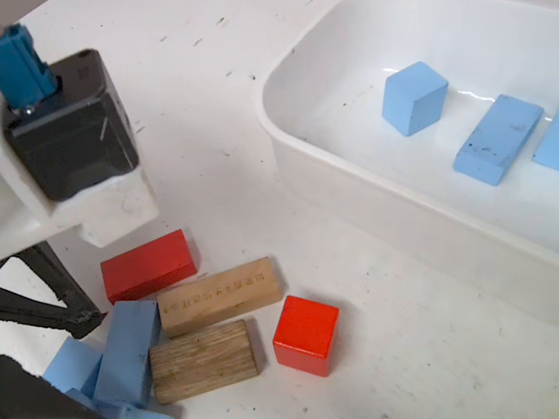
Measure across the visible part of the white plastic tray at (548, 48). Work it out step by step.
Physical size ~ 17.0 cm
Edges: (488, 292), (550, 9)
Apparent size = sqrt((550 - 488)**2 + (292 - 9)**2) = 290 px
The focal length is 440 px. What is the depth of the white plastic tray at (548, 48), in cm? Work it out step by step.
Depth = focal length * physical size / apparent size = 440 * 17.0 / 290 = 25.8 cm
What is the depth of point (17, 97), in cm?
11.9
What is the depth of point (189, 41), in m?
0.440
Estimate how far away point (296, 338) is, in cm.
23.3
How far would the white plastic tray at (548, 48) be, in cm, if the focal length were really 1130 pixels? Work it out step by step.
Depth = focal length * physical size / apparent size = 1130 * 17.0 / 290 = 66.2 cm
